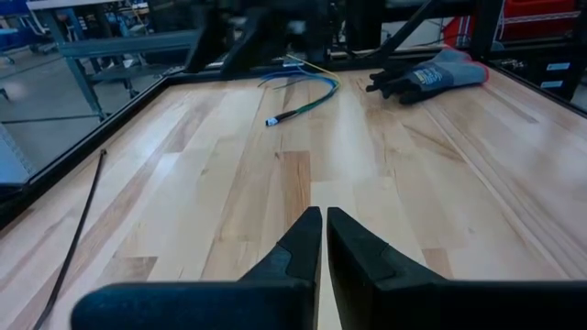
Query: What's the lateral misalignment of the black strip at x=48, y=310 relative to the jaws (meters)?
Result: The side-to-side move that centers the gripper on the black strip at x=48, y=310 is 0.215 m left.
Query: How far forward must the end effector still travel before its fingertips draw level with the black strip at x=48, y=310 (meters)?
Result: Counting only the direction the gripper points, the black strip at x=48, y=310 is ahead of the jaw tips by 0.090 m.
Query: Wrist camera view: which way, up or down, to aim the gripper at the black strip at x=48, y=310?
Result: In the wrist camera frame, the gripper points at the black strip at x=48, y=310 by going down.
